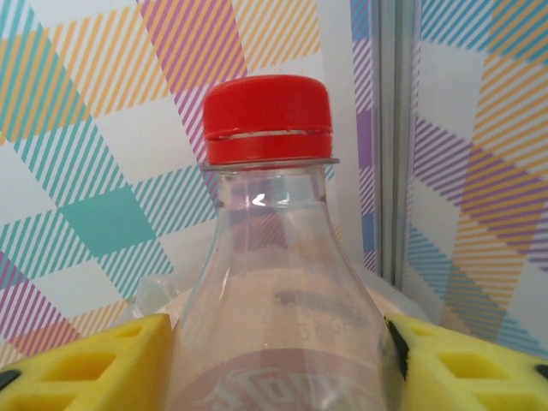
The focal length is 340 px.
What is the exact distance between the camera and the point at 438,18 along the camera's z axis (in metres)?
0.326

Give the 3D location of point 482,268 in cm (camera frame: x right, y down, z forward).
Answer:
(24.7, 7.2, 38.8)

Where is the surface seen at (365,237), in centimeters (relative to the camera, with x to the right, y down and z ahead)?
(16.1, 5.3, 57.0)

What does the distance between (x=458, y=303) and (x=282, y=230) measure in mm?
479

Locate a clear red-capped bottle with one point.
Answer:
(267, 119)

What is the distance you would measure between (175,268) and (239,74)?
28.7cm

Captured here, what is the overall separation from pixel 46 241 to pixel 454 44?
1.667 feet

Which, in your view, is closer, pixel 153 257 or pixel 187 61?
pixel 187 61

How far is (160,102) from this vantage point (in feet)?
1.201

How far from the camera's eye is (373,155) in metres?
0.479

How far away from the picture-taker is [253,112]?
7.1 cm

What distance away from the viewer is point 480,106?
31.4cm

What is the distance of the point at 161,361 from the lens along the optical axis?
0.277 ft

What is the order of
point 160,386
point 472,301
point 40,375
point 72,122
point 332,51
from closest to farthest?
point 40,375 → point 160,386 → point 72,122 → point 332,51 → point 472,301

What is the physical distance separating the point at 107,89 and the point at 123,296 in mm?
302

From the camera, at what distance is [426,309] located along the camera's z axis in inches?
21.83

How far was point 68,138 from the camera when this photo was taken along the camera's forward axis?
360mm

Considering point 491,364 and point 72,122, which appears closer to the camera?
point 491,364
